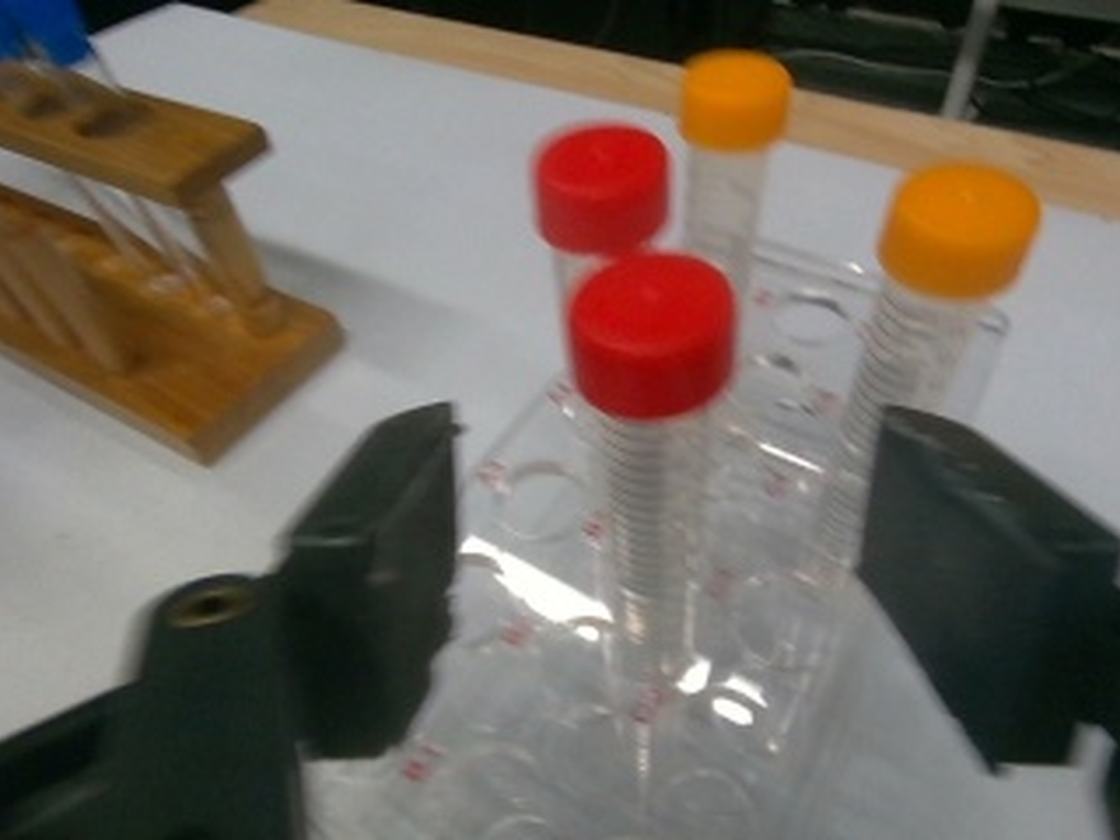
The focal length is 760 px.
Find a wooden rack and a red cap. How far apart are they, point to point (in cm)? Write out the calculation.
Wooden rack: at (148, 320), depth ≈ 27.5 cm
Red cap: at (652, 309), depth ≈ 8.8 cm
Gap in the image plane ≈ 16.8 cm
Depth gap = 27.5 - 8.8 = 18.7 cm
Straight-line distance = √(gap in the image plane² + depth gap²) = √(16.8² + 18.7²) = 25.1 cm
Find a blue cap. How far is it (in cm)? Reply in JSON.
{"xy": [64, 43], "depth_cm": 21.0}
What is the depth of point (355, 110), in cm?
41.3
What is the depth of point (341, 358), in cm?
27.7
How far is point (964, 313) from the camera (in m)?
0.115
